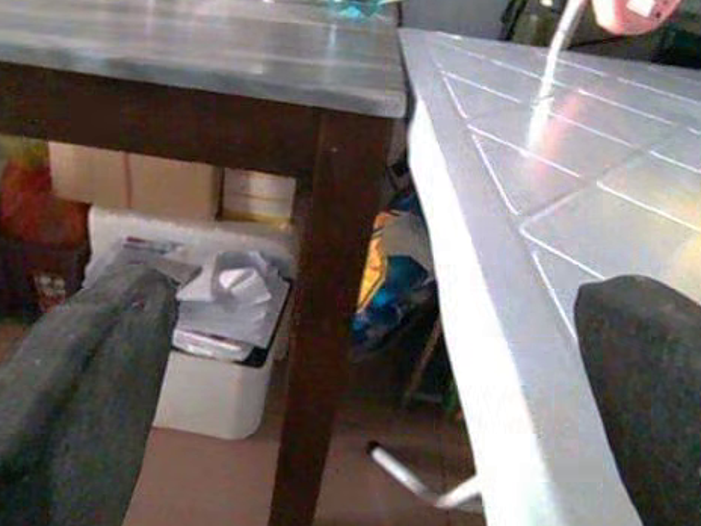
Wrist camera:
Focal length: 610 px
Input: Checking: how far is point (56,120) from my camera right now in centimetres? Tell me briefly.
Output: Looks like 53.1 centimeters.
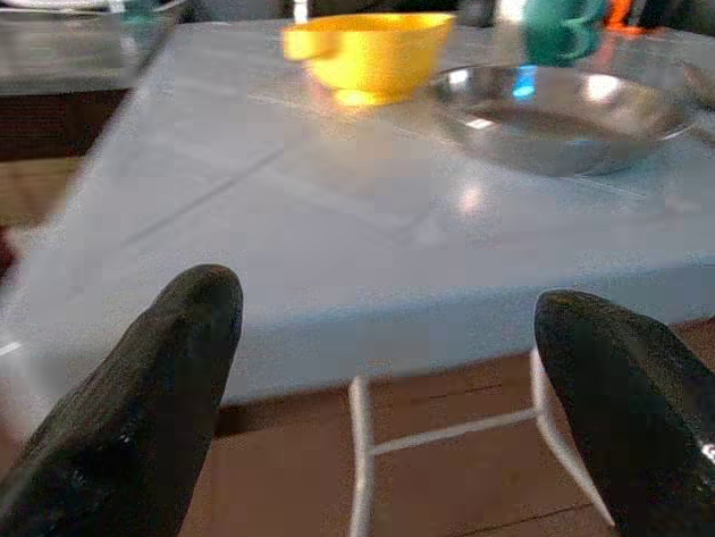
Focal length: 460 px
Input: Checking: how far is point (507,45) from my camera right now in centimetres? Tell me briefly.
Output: Looks like 41.2 centimeters.
